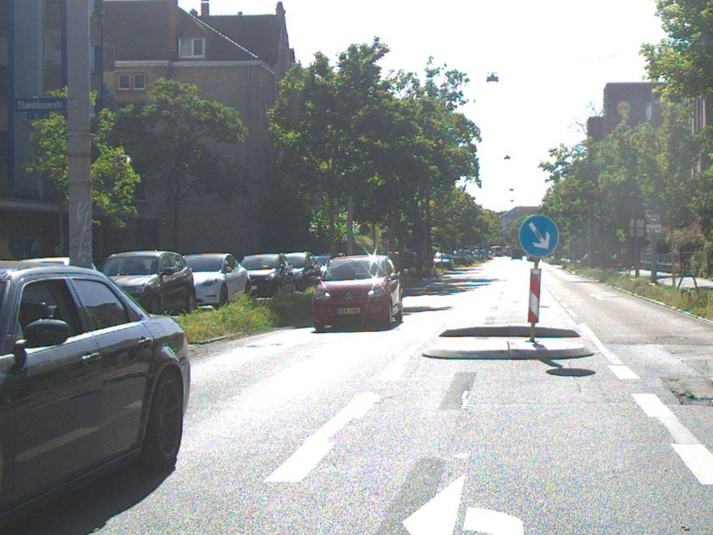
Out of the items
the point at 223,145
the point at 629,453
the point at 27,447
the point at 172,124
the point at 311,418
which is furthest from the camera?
the point at 223,145

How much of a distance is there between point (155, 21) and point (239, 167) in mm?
18784

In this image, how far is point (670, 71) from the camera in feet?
75.2

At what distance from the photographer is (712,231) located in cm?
5524

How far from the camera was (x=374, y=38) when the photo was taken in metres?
39.1

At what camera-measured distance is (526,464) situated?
789 cm

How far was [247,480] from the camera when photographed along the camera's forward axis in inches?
298

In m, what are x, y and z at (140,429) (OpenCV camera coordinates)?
(-1.38, 0.99, 7.45)

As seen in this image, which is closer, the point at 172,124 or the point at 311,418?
the point at 311,418

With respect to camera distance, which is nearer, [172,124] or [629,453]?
[629,453]

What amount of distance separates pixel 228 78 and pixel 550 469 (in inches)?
2681

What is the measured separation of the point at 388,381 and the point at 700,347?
6886 mm

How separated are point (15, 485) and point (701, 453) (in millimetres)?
4763

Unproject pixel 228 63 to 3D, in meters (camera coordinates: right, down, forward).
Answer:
(-8.20, -12.58, 73.47)

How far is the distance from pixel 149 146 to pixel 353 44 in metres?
28.2

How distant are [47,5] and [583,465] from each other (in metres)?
54.7

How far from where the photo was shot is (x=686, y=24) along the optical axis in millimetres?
26722

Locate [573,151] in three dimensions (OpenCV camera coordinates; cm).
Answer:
(1348, -691, 6917)

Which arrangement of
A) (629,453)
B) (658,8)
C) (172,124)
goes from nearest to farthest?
(629,453) → (658,8) → (172,124)

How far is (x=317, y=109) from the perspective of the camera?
37.5 meters

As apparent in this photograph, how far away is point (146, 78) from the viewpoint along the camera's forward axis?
7401 cm

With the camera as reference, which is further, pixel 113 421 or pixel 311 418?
pixel 311 418

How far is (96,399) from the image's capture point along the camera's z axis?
22.4ft
